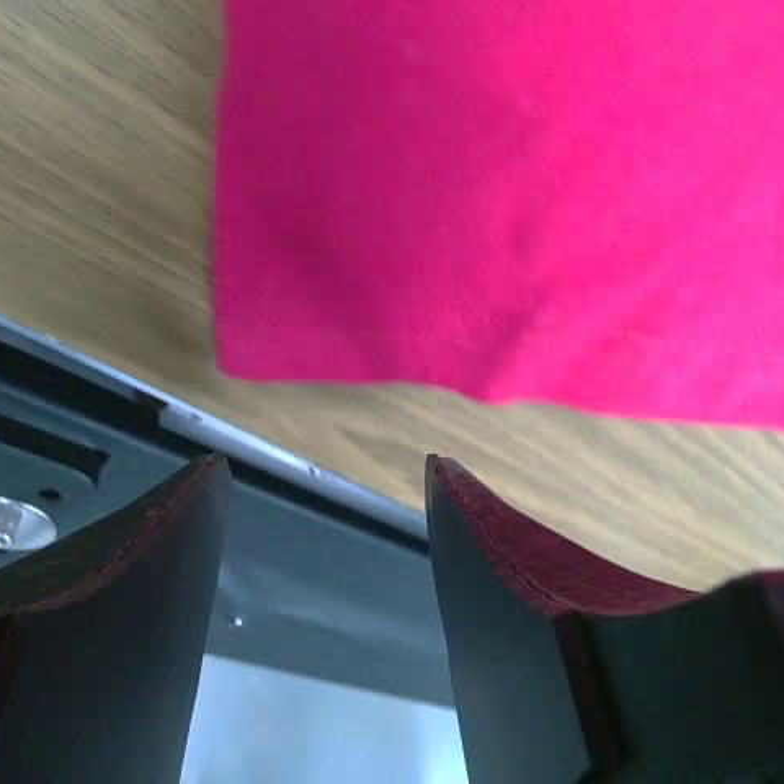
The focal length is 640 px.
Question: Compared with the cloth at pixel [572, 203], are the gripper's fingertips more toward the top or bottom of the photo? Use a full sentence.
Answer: The gripper's fingertips are nearer the bottom of the photo than the cloth at pixel [572, 203].

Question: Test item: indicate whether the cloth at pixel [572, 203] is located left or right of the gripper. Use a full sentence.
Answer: Aligning the TCP with the cloth at pixel [572, 203] requires a shift to the right.

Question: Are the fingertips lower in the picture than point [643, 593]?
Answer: No.

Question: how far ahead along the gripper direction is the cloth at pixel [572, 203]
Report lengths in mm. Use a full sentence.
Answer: In the gripper's forward direction, the gap from the tips to the cloth at pixel [572, 203] measures 20 mm.

